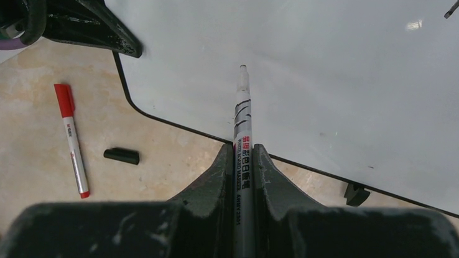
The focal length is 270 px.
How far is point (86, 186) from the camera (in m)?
0.327
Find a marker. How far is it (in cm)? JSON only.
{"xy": [63, 91], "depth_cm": 32.1}
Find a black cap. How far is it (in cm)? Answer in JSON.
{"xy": [120, 154], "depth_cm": 32.2}
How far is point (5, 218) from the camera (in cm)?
33.7
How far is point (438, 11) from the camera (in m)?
0.147
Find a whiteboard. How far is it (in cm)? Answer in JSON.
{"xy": [384, 95], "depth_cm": 19.8}
